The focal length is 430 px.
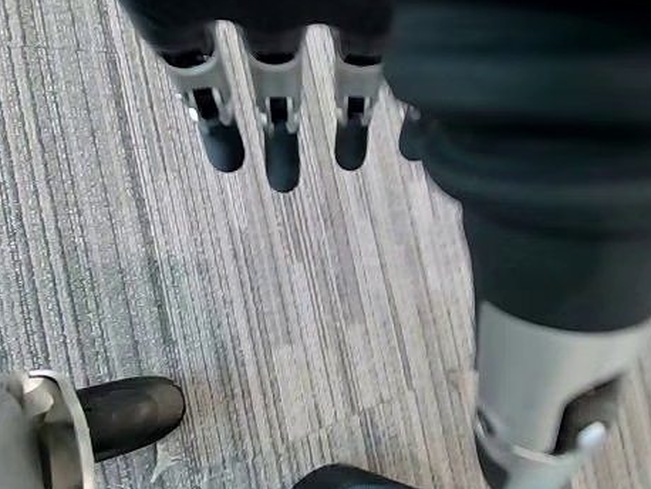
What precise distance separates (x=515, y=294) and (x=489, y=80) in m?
0.031

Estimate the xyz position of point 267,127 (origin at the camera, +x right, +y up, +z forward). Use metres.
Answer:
(-0.021, 0.044, 0.161)

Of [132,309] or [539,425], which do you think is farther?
[132,309]

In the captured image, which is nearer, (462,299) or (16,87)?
(16,87)

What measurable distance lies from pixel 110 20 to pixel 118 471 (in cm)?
47.5

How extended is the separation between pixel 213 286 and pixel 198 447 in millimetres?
171

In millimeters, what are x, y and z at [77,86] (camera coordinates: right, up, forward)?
(-258, 165, 458)

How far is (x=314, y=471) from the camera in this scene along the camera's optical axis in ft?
1.653

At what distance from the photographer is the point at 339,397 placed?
1.756ft

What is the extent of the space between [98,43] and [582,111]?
54.7 cm

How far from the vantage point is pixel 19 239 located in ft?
1.337

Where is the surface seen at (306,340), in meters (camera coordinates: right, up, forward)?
(-0.022, -0.118, 0.529)

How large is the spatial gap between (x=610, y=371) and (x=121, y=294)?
45.3 cm

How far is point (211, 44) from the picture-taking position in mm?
124

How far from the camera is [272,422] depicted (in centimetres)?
49.3

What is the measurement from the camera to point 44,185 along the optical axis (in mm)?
426

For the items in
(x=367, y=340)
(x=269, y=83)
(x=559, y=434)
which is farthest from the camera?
(x=367, y=340)

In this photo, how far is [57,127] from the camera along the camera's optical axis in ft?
1.449

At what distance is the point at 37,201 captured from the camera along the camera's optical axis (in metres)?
0.421

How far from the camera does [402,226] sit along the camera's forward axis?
63.6 cm

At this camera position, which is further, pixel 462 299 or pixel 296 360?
pixel 462 299

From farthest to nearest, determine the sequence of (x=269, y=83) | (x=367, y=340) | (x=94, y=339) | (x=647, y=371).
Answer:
(x=647, y=371) → (x=367, y=340) → (x=94, y=339) → (x=269, y=83)

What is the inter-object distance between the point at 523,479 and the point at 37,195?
47.5 centimetres
